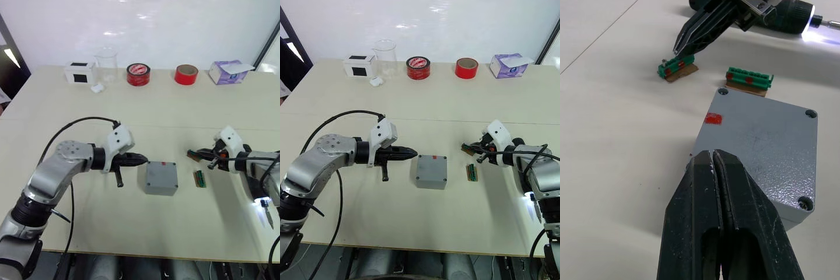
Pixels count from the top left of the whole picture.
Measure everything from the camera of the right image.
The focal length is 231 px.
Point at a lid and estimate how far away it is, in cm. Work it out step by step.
Pixel: (766, 151)
Edge pixels: (694, 142), (815, 174)
Span in the image = sqrt((815 - 694)^2 + (174 - 142)^2) = 125 px
Actual span: about 7.1 cm
Distance from the camera = focal length * actual span / span in the image = 231 * 7.1 / 125 = 13.1 cm
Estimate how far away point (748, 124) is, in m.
0.147
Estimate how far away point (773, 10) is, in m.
0.219
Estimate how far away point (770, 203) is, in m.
0.065
